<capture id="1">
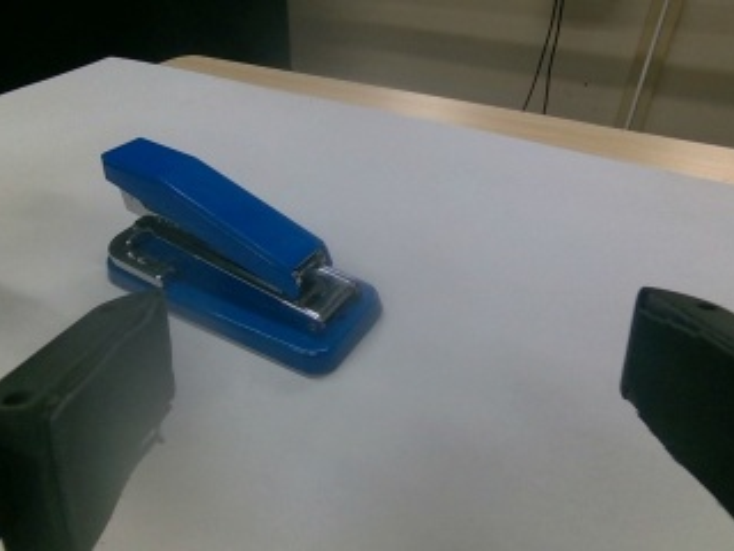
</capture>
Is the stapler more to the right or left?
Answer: left
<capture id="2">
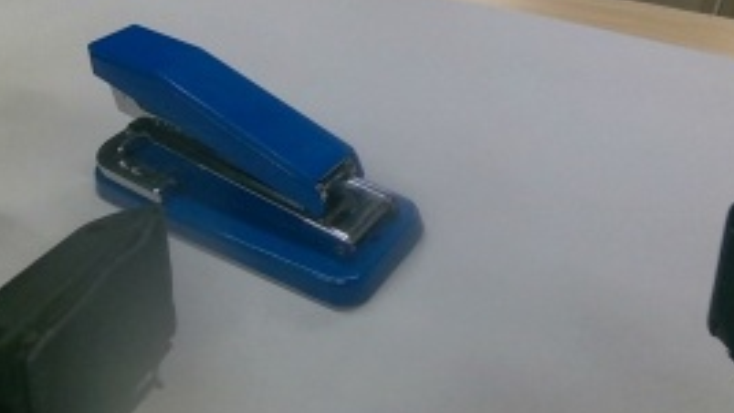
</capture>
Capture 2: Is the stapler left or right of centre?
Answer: left
